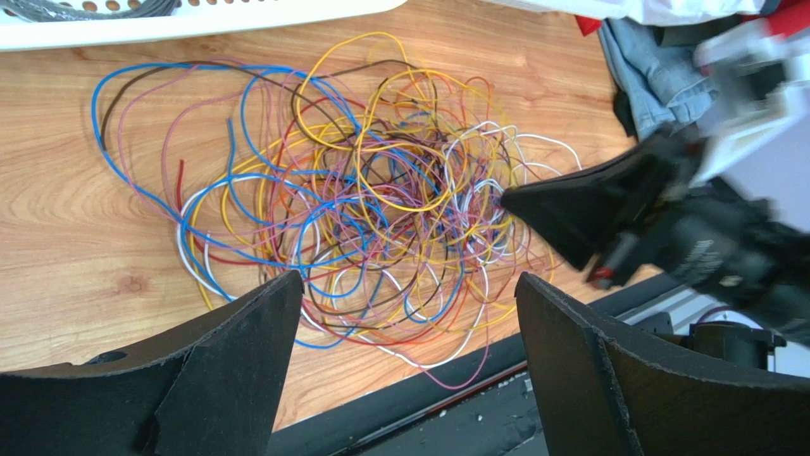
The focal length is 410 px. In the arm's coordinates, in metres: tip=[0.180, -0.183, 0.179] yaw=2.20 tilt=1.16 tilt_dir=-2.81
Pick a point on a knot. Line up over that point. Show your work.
Knot: pixel (380, 204)
Going straight down, the gripper lands at: (275, 297)
Offset right in the picture: about 0.076 m
Offset up in the picture: about 0.076 m
Picture right, in the arm's axes = (cos(yaw), sin(yaw)) = (cos(2.20), sin(2.20)) = (-0.589, 0.808)
Picture up, in the arm's axes = (-sin(yaw), cos(yaw)) = (-0.808, -0.589)
Move = offset right * picture right + offset up * picture up = 0.076 * (-0.589, 0.808) + 0.076 * (-0.808, -0.589) = (-0.106, 0.017) m
Target = tip + move = (0.180, -0.183) + (-0.106, 0.017) = (0.074, -0.166) m
Length of the move = sqrt((-0.106)^2 + 0.017^2) = 0.107 m
Lined up before moving (within 0.02 m)? 0.107 >= 0.02, so no
